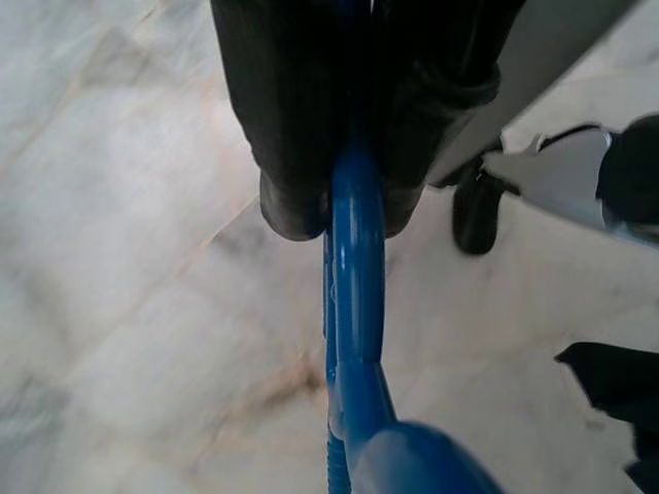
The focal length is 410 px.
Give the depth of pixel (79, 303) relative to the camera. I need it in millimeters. approximately 597 millimeters
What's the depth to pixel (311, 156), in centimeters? approximately 6.7 centimeters
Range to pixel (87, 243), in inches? approximately 23.7 inches
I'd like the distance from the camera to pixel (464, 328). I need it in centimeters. approximately 63.3 centimeters
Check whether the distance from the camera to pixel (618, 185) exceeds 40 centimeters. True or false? false
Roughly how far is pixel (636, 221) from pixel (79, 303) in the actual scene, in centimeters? approximately 67.2 centimeters
